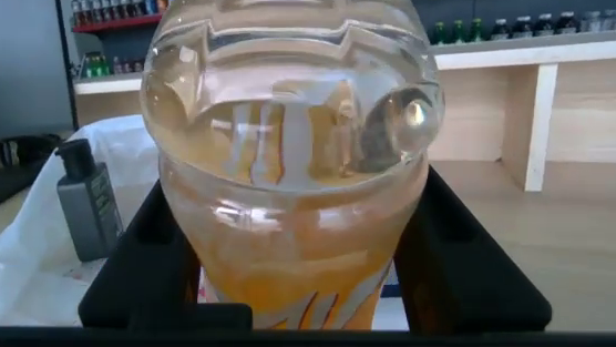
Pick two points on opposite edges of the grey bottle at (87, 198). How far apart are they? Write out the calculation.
True size: about 5.7 cm
Endpoints: (61, 206), (112, 192)
Size in the image = sqrt((112 - 61)^2 + (206 - 192)^2) = 53 px
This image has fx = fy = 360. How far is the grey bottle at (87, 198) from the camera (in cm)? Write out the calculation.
Depth = focal length * true size / size in the image = 360 * 5.7 / 53 = 38.7 cm
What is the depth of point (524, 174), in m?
0.442
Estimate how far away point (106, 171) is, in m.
0.441
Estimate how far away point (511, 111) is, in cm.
49.6
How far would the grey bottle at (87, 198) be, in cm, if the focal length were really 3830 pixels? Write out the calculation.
Depth = focal length * true size / size in the image = 3830 * 5.7 / 53 = 411.9 cm
